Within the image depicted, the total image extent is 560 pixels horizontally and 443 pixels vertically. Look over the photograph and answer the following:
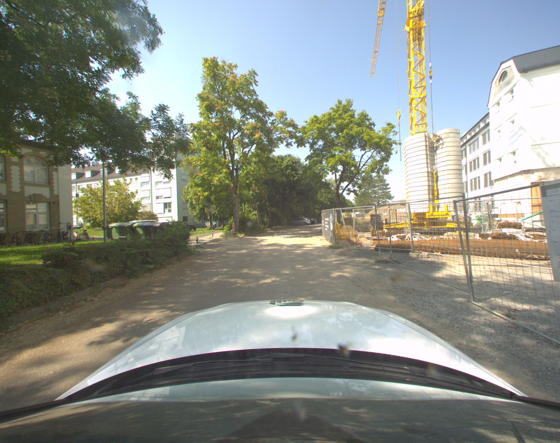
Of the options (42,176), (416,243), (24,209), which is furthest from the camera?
(42,176)

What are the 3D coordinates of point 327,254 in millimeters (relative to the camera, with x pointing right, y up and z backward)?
(1816, -1408, -8753)

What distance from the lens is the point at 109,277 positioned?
16.2ft

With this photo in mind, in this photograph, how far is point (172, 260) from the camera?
7.67 metres

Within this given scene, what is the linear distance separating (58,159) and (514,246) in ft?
49.7

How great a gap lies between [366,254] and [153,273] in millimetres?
7406

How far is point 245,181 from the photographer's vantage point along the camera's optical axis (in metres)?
21.5

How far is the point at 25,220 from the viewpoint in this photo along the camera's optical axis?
15.5 metres

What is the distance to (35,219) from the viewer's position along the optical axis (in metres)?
16.5

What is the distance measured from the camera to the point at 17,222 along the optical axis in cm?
1520

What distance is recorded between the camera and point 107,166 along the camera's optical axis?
21.3 ft

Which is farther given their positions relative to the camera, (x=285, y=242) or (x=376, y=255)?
(x=285, y=242)

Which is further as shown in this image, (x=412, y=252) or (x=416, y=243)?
(x=416, y=243)

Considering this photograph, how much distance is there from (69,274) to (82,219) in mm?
39390

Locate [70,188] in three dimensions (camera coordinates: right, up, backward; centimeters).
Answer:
(-1812, 265, -1777)

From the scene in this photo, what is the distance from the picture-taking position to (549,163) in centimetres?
2322

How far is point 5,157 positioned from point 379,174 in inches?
1111

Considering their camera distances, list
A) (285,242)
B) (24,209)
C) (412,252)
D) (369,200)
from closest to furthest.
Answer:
1. (412,252)
2. (285,242)
3. (24,209)
4. (369,200)

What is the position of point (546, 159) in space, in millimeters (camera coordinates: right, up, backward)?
(29170, 6713, -23323)

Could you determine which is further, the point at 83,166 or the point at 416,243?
the point at 416,243

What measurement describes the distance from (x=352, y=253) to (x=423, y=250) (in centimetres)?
292

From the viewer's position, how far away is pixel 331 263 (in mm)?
6877

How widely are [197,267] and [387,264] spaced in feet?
20.1
